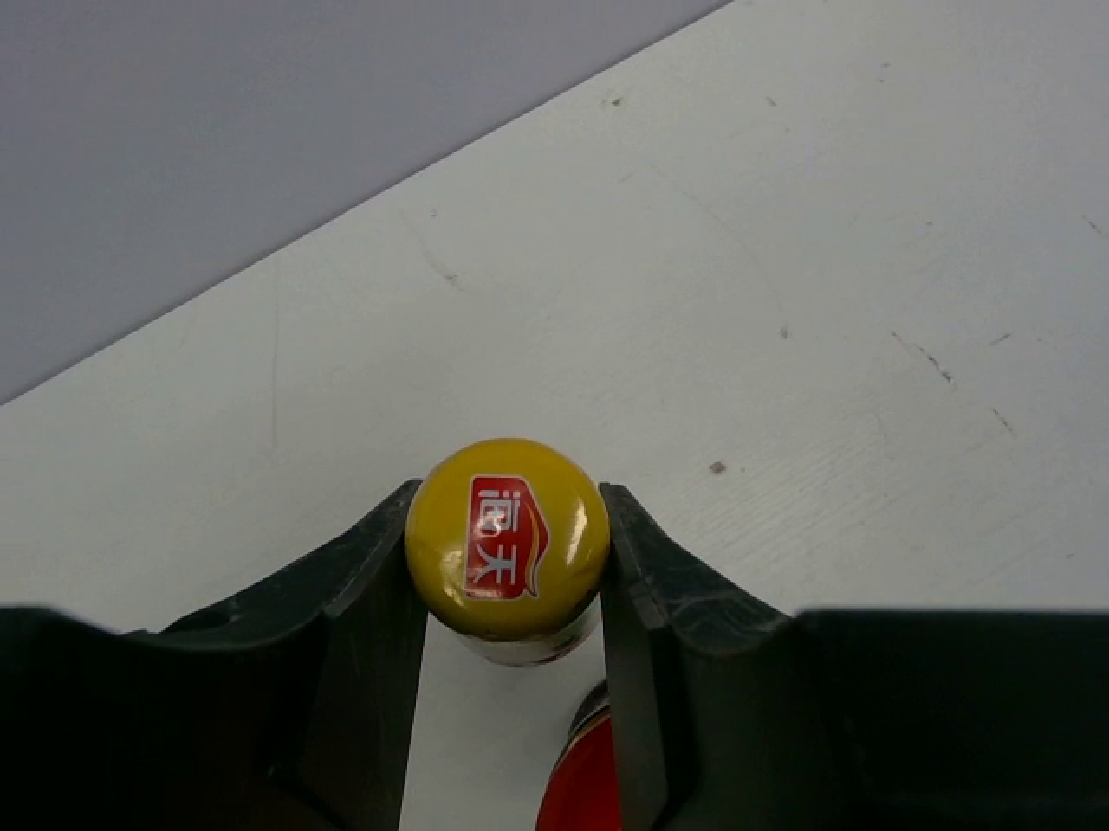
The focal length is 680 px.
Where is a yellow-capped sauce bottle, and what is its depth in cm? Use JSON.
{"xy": [506, 532], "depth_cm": 10.5}
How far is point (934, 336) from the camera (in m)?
0.311
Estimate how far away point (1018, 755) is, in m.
0.029
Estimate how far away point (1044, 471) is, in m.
0.290
